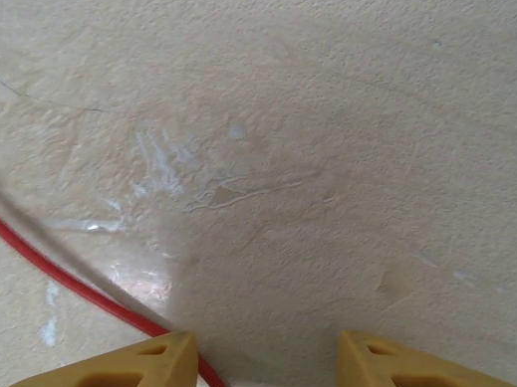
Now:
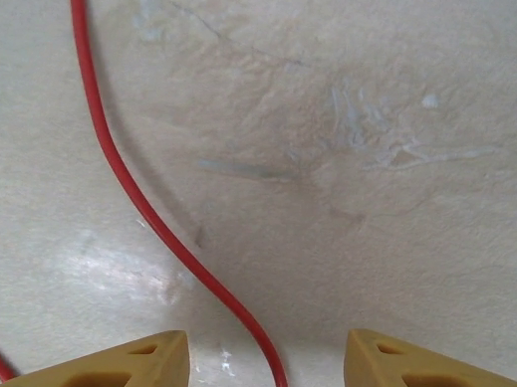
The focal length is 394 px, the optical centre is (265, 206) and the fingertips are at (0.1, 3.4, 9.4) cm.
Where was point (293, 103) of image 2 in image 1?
[102, 152]
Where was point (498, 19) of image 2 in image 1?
[288, 34]
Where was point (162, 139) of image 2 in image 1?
out of view
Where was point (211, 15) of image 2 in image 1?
[6, 74]
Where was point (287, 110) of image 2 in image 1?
[98, 160]
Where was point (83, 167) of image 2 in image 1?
out of view
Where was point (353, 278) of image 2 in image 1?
[201, 323]
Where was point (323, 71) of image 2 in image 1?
[123, 115]
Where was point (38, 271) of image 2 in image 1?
out of view
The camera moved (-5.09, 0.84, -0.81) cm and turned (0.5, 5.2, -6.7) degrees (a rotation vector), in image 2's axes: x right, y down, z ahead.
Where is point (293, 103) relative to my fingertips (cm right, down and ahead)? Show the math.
Match in image 1: (102, 152)
Lens distortion: small
With the camera's turn undone = (102, 152) rotated by (-0.5, -5.2, 6.7) degrees = (66, 132)
Parallax in x = 66 - 293 = -227 px
Pixels from centre = 66 - 265 = -199 px
Depth = (focal length * move right - pixels from centre * move ahead) / parallax = (394 * (-5.09) - (-199) * (-0.81)) / (-227) = (-2005.46 - 161.19) / (-227) = -2166.65 / (-227) = 9.5 cm
Right of the camera = (x - centre x) * depth / focal length = (293 - 265) * 9.5 / 394 = 0.7 cm
Down from the camera = (y - centre y) * depth / focal length = (103 - 206) * 9.5 / 394 = -2.5 cm
From the fingertips = (right, down, depth) - fingertips = (0.7, -2.5, 9.5) - (0.1, 3.4, 9.4) = (0.6, -5.9, 0.1) cm
Between the fingers? no
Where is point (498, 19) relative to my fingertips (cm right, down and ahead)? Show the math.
Match in image 1: (288, 34)
Lens distortion: small
With the camera's turn undone = (288, 34) rotated by (-0.5, -5.2, 6.7) degrees = (272, 40)
Parallax in x = 272 - 498 = -226 px
Pixels from centre = 272 - 265 = 7 px
Depth = (focal length * move right - pixels from centre * move ahead) / parallax = (394 * (-5.09) - 7 * (-0.81)) / (-226) = (-2005.46 - (-5.67)) / (-226) = -1999.79 / (-226) = 8.8 cm
Right of the camera = (x - centre x) * depth / focal length = (498 - 265) * 8.8 / 394 = 5.2 cm
Down from the camera = (y - centre y) * depth / focal length = (19 - 206) * 8.8 / 394 = -4.2 cm
From the fingertips = (right, down, depth) - fingertips = (5.2, -4.2, 8.8) - (0.1, 3.4, 9.4) = (5.1, -7.6, -0.6) cm
Between the fingers? no
